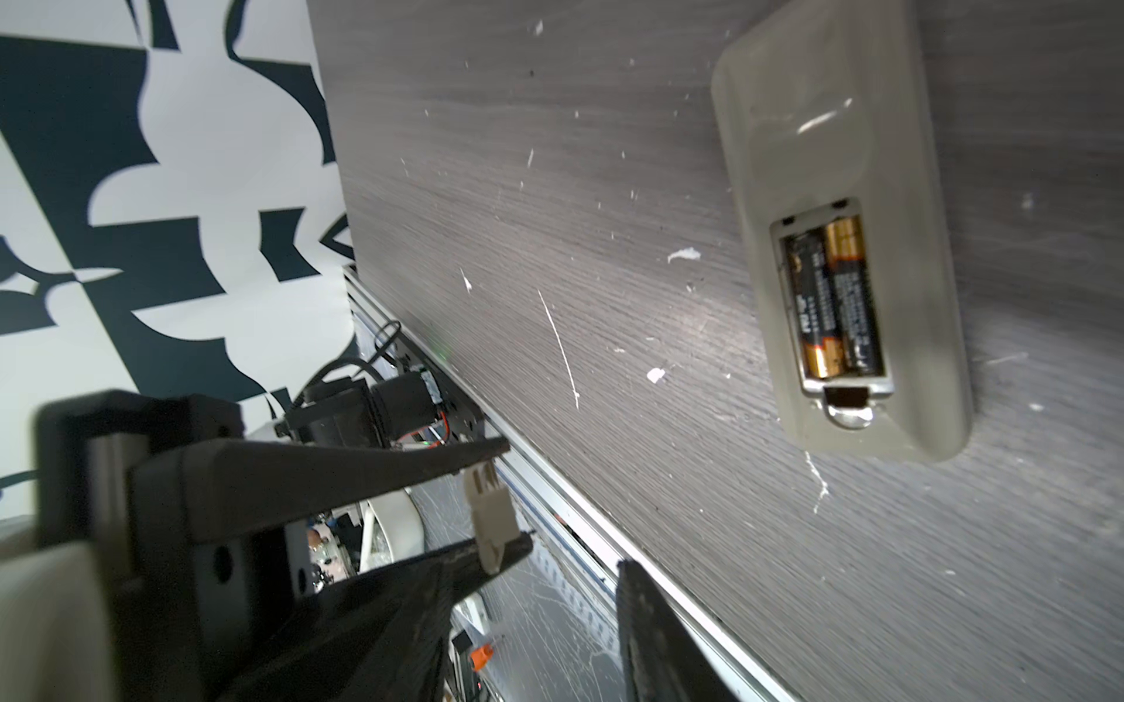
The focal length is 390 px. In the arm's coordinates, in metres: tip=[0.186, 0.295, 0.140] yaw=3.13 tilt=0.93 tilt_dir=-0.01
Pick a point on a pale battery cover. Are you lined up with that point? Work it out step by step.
Pale battery cover: pixel (490, 522)
Where the gripper would land, going straight down: (778, 397)
Error right in the image ≈ -0.011 m
Error up in the image ≈ 0.011 m (measured parallel to the ground, though from here the point appears below the landing spot)
Image right, in the arm's axes = (cos(yaw), sin(yaw)) = (cos(3.13), sin(3.13)) = (-1.000, 0.012)
Image up, in the arm's axes = (-sin(yaw), cos(yaw)) = (-0.012, -1.000)
Move = error right × image right + error up × image up = -0.011 × (-1.000, 0.012) + 0.011 × (-0.012, -1.000) = (0.011, -0.011) m
Goal = tip + move = (0.186, 0.295) + (0.011, -0.011) = (0.197, 0.284) m
Distance to move = √(0.011² + (-0.011)²) = 0.016 m
Lined up (within 0.02 m)? 0.016 < 0.02, so yes
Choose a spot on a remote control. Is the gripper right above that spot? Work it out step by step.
Remote control: pixel (820, 120)
Where the gripper would land, going straight down: (778, 397)
Error right in the image ≈ -0.003 m
Error up in the image ≈ 0.093 m
Image right, in the arm's axes = (cos(yaw), sin(yaw)) = (cos(3.13), sin(3.13)) = (-1.000, 0.012)
Image up, in the arm's axes = (-sin(yaw), cos(yaw)) = (-0.012, -1.000)
Move = error right × image right + error up × image up = -0.003 × (-1.000, 0.012) + 0.093 × (-0.012, -1.000) = (0.002, -0.093) m
Goal = tip + move = (0.186, 0.295) + (0.002, -0.093) = (0.188, 0.202) m
Distance to move = √(0.002² + (-0.093)²) = 0.093 m
Lined up (within 0.02 m)? 0.093 ≥ 0.02, so no
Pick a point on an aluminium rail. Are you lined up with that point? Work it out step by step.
Aluminium rail: pixel (607, 546)
Where the gripper would land, going straight down: (778, 397)
Error right in the image ≈ -0.077 m
Error up in the image ≈ -0.157 m
Image right, in the arm's axes = (cos(yaw), sin(yaw)) = (cos(3.13), sin(3.13)) = (-1.000, 0.012)
Image up, in the arm's axes = (-sin(yaw), cos(yaw)) = (-0.012, -1.000)
Move = error right × image right + error up × image up = -0.077 × (-1.000, 0.012) + (-0.157) × (-0.012, -1.000) = (0.079, 0.156) m
Goal = tip + move = (0.186, 0.295) + (0.079, 0.156) = (0.265, 0.451) m
Distance to move = √(0.079² + 0.156²) = 0.175 m
Lined up (within 0.02 m)? 0.175 ≥ 0.02, so no
